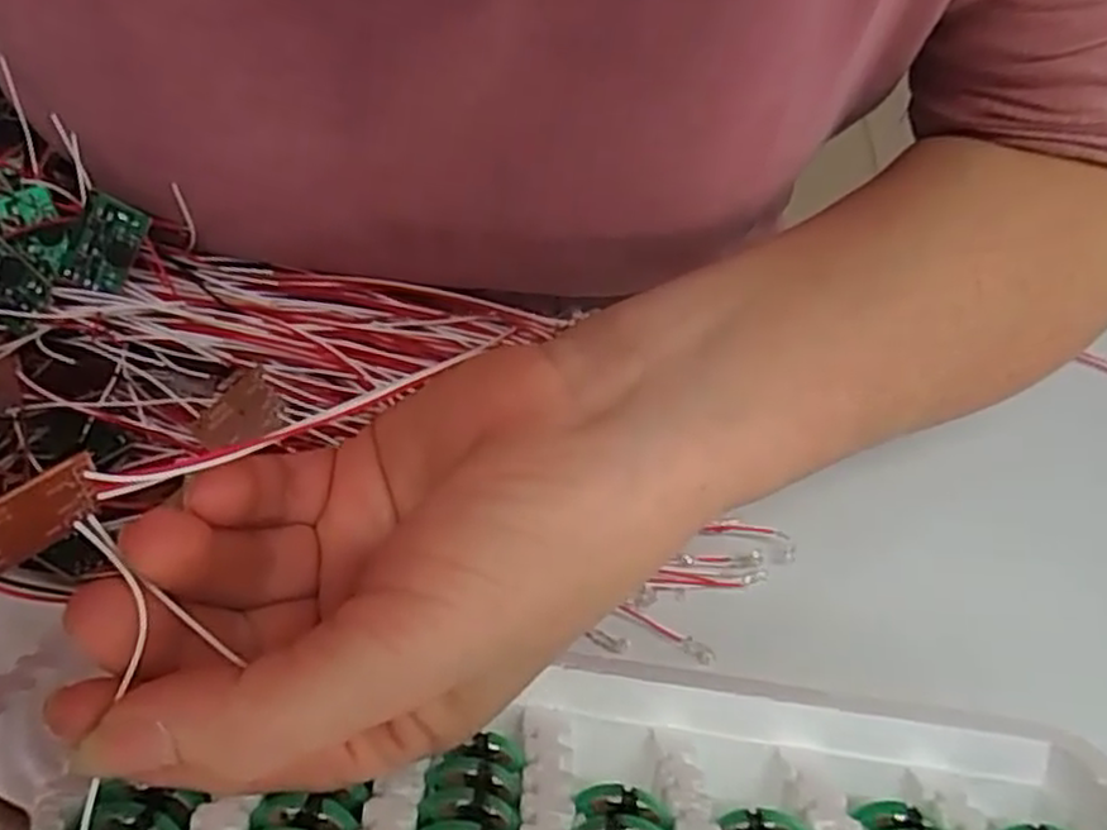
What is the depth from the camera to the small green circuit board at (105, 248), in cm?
24.7
